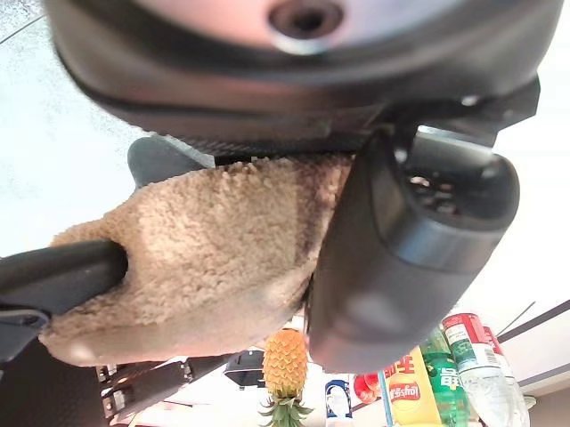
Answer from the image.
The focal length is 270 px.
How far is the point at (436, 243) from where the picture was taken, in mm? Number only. 56
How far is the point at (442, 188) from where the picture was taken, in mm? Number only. 59
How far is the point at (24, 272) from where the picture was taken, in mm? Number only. 75
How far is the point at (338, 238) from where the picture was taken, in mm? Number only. 74
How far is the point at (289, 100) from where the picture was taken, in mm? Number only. 54
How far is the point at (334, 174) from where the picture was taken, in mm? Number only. 85
